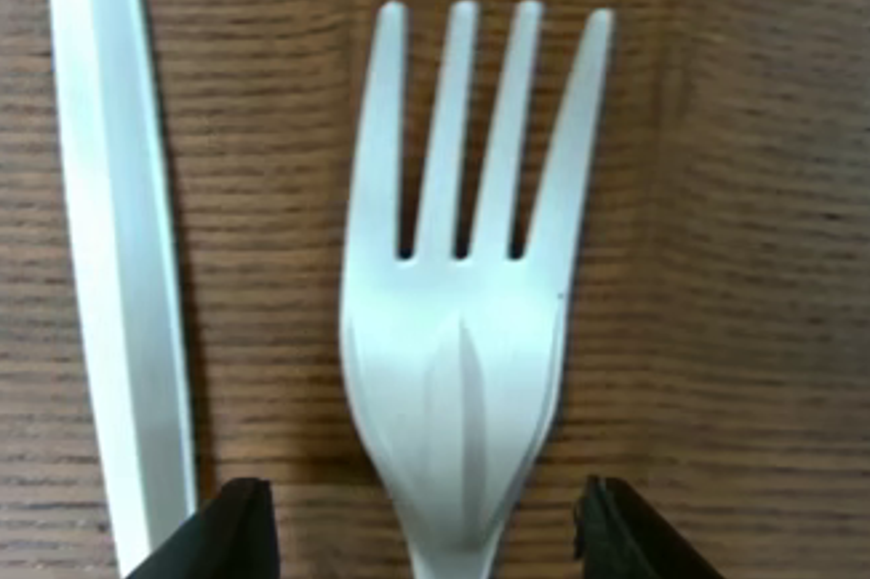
Operator: Need the left-right offset of the white plastic fork seen at 449,318 wrt the fingertips. Use inches. Answer in a sentence.
Robot: The lateral move that lines the hand up with the white plastic fork seen at 449,318 is 0.1 inches right.
Operator: Along the gripper's forward direction, how far do the fingertips have left to the white plastic fork seen at 449,318 in inches? Answer in a sentence.
Robot: Counting only the direction the gripper points, the white plastic fork seen at 449,318 is ahead of the jaw tips by 0.6 inches.
Operator: up/down in my cam frame to face the white plastic fork seen at 449,318
Answer in a sentence.
Robot: In the wrist camera frame, the gripper points at the white plastic fork seen at 449,318 by going up.
